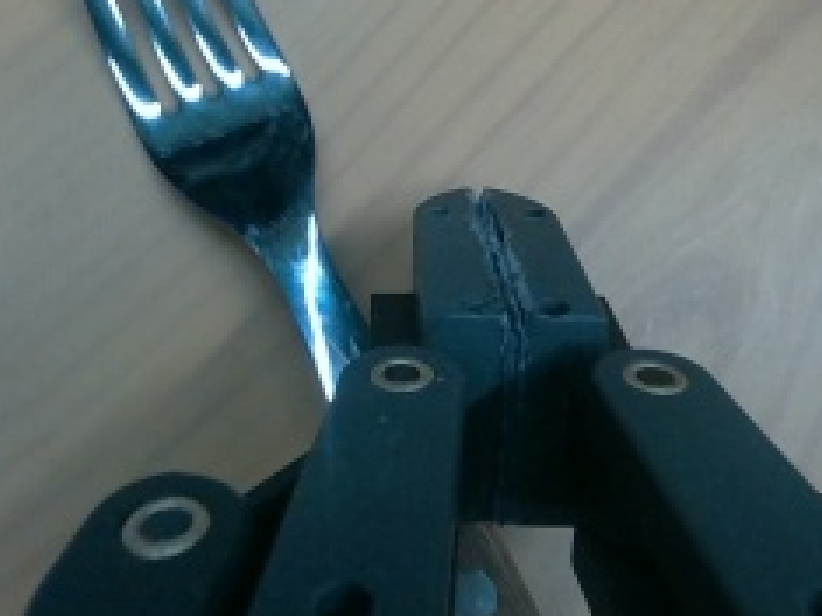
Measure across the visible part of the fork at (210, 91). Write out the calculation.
Real span ≈ 2.4 cm
Endpoints: (138, 128), (282, 56)
Span in pixels = √((282 - 138)² + (128 - 56)²) = 161 px
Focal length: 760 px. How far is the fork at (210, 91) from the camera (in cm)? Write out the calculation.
Depth = focal length · real span / span in pixels = 760 · 2.4 / 161 = 11.3 cm
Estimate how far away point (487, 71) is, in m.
0.12
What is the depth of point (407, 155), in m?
0.12
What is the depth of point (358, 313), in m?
0.10
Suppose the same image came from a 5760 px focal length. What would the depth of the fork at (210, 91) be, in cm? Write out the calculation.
Depth = focal length · real span / span in pixels = 5760 · 2.4 / 161 = 85.9 cm
